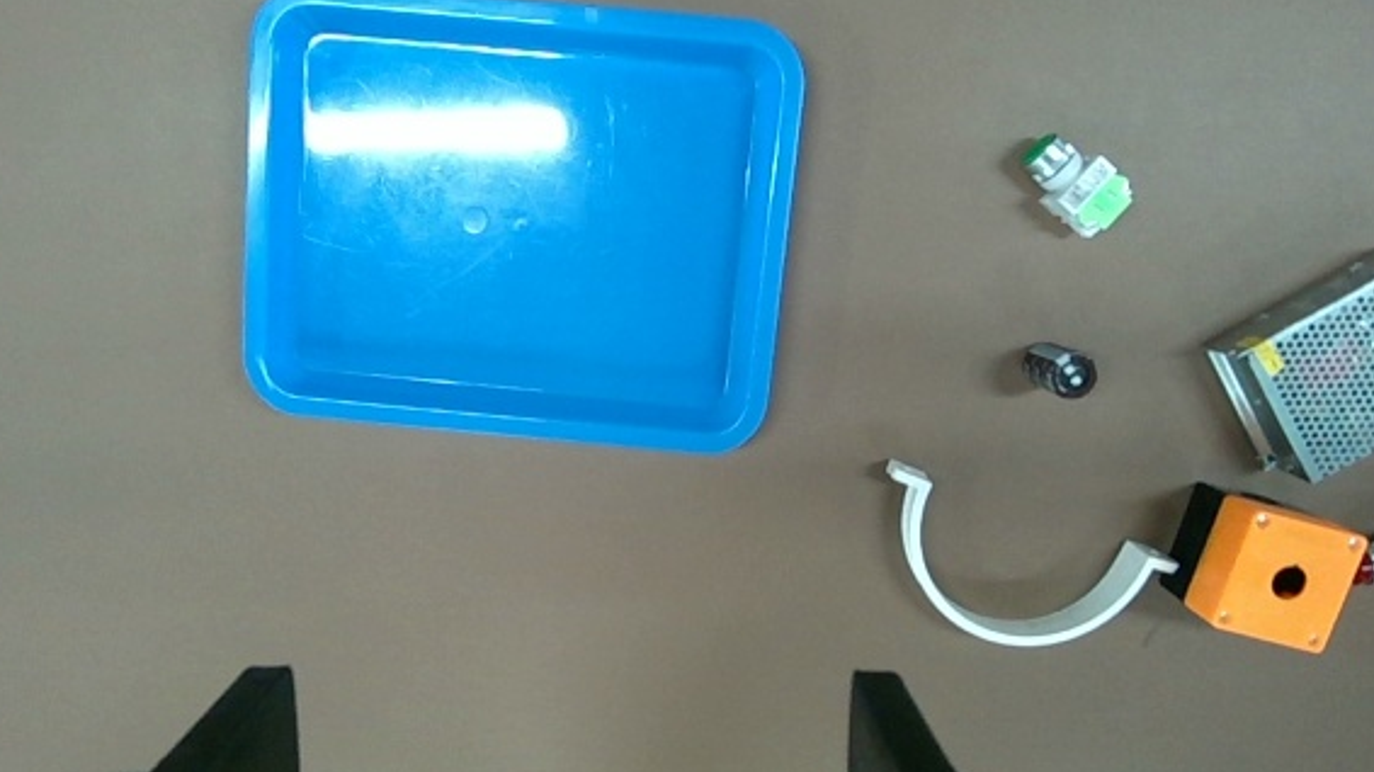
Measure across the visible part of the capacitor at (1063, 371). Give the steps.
True span ≈ 4.3 cm
Edges: (1025, 352), (1091, 385)
Apparent span = √((1091 − 1025)² + (385 − 352)²) = 74 px
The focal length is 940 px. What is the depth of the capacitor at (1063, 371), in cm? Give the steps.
Depth = focal length × true span ÷ apparent span = 940 × 4.3 ÷ 74 = 54.6 cm
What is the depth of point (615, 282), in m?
0.607
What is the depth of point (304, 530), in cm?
63.9
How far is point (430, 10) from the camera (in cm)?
55.5
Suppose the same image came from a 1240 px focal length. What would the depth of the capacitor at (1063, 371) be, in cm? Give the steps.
Depth = focal length × true span ÷ apparent span = 1240 × 4.3 ÷ 74 = 72.1 cm
